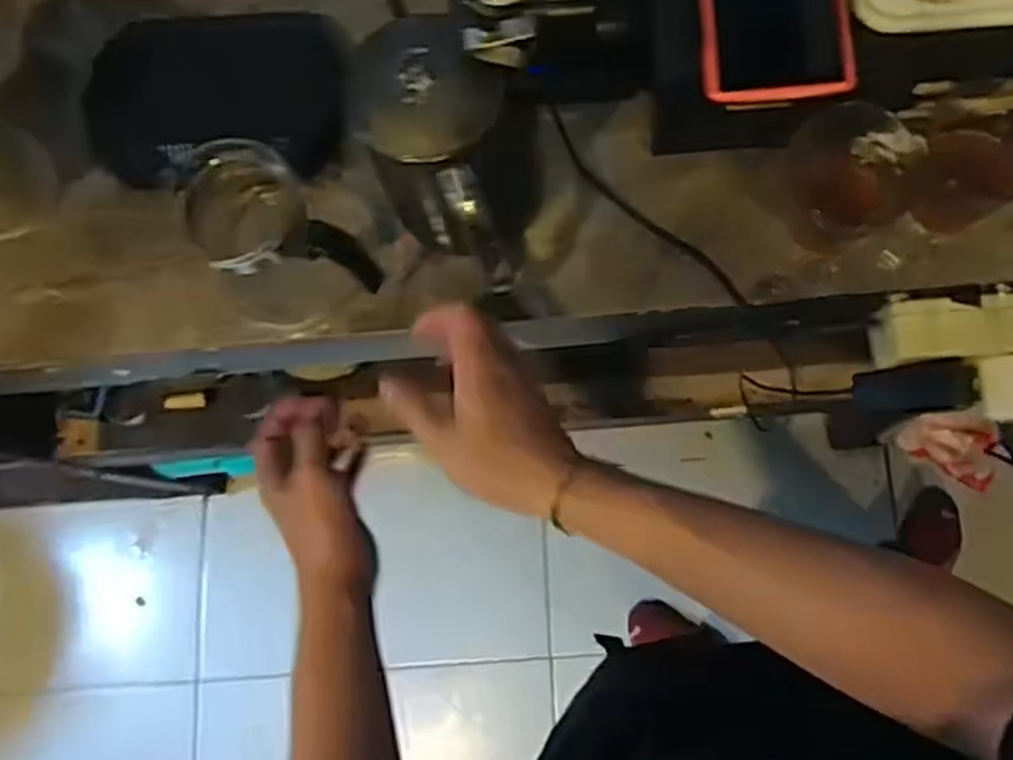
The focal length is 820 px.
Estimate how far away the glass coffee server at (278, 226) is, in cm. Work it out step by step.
Edges: (192, 155), (342, 315)
True span: about 14.1 cm
Span in the image = sqrt((342 - 192)^2 + (315 - 155)^2) = 219 px
Distance = focal length * true span / span in the image = 820 * 14.1 / 219 = 52.8 cm
